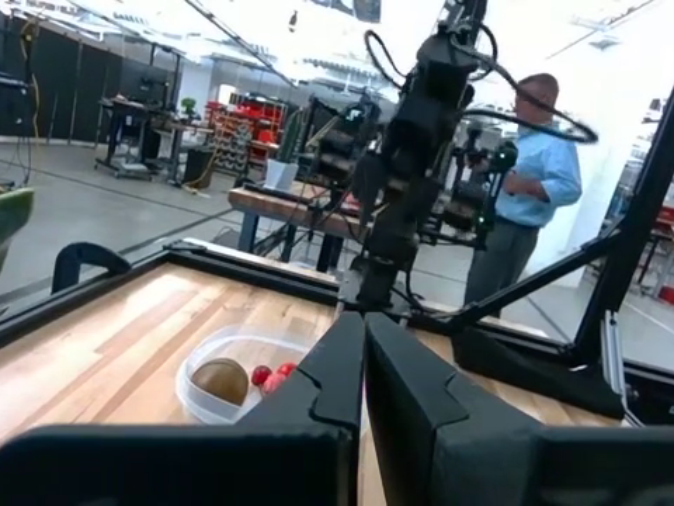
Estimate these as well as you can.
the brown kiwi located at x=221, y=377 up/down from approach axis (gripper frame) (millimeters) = 179 down
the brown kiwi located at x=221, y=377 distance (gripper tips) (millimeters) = 318
